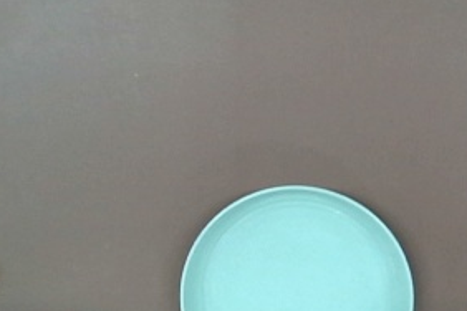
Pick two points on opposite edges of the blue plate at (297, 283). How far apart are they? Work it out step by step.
Actual size: about 19.8 cm
Opposite edges: (181, 297), (413, 297)
Size in pixels = 413 - 181 = 232 px
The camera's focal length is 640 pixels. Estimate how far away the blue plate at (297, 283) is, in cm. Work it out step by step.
Distance = focal length * actual size / size in pixels = 640 * 19.8 / 232 = 54.6 cm
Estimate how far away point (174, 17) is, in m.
0.542
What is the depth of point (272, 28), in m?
0.540
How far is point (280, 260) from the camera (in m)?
0.560
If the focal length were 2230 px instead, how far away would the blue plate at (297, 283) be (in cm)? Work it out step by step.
Distance = focal length * actual size / size in pixels = 2230 * 19.8 / 232 = 190.3 cm
